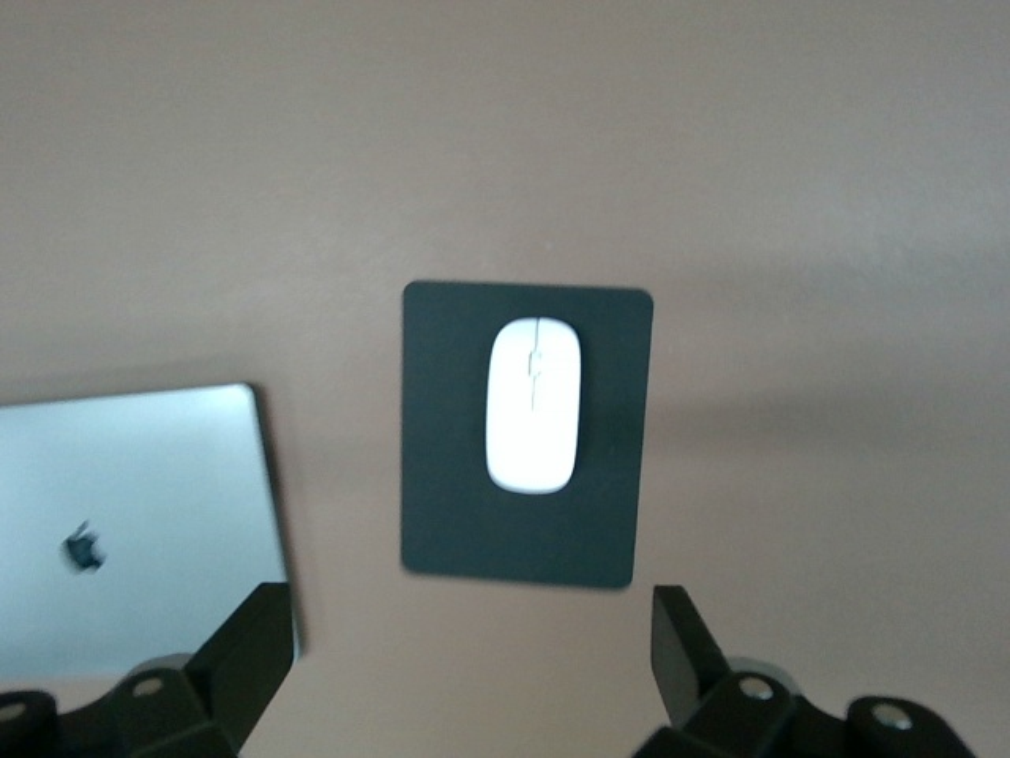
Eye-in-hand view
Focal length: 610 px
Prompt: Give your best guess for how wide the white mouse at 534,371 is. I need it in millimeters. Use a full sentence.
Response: A gripper closing on the white mouse at 534,371 needs an opening of about 58 mm.

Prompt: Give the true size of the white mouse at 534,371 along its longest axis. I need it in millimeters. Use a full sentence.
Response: In the real world, the longest dimension of the white mouse at 534,371 is about 115 mm.

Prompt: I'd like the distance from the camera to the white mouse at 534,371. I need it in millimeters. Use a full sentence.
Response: The distance between the lens and the white mouse at 534,371 is 383 mm.

